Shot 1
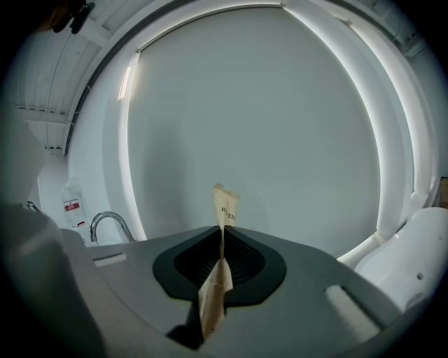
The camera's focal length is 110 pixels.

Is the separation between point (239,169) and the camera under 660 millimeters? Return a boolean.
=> True
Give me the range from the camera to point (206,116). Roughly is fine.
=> 417 millimeters
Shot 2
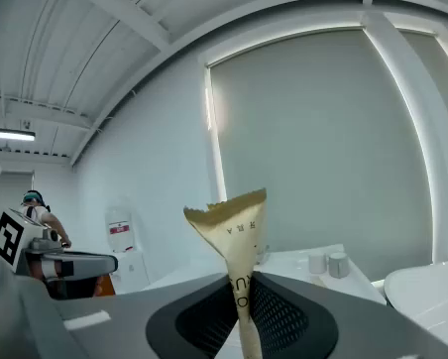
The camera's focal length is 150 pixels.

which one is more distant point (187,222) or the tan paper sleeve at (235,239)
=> Point (187,222)
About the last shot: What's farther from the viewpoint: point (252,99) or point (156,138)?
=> Point (156,138)
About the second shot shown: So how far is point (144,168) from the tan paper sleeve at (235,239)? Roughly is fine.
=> 1547 millimeters
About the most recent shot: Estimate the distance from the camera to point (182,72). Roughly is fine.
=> 1372 millimeters
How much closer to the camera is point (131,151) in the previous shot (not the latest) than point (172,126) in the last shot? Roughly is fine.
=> 780 millimeters
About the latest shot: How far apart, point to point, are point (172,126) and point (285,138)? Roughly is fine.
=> 951 millimeters
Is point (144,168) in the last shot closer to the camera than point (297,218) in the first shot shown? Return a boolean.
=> False
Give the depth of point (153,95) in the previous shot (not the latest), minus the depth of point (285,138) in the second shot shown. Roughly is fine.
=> -495 millimeters
